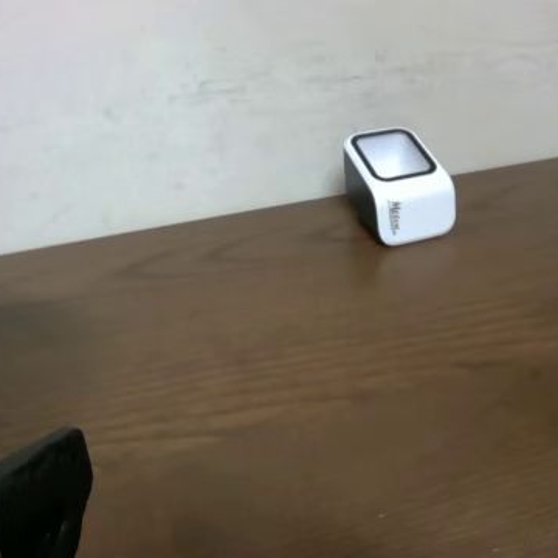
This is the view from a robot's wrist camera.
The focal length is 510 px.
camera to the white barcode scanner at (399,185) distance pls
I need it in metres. 0.495
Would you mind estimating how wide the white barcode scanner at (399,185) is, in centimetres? 10.7
